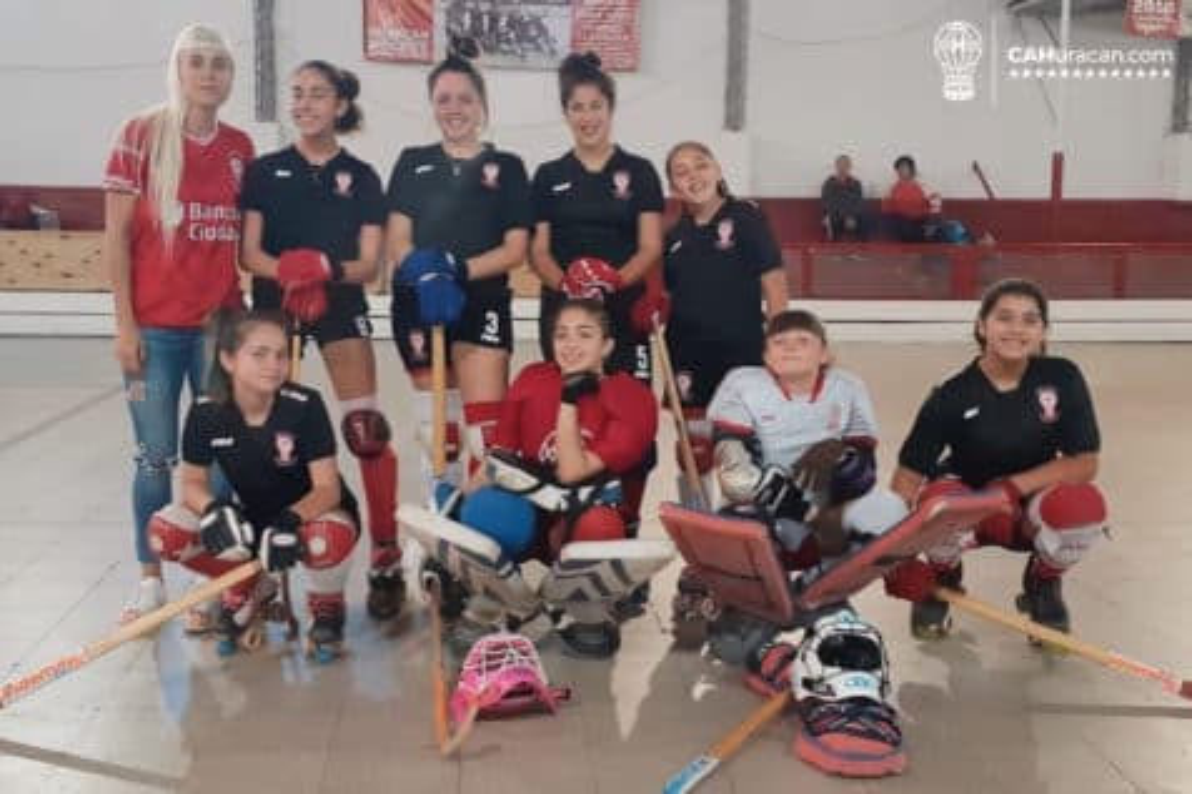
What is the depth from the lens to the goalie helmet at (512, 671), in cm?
257.6
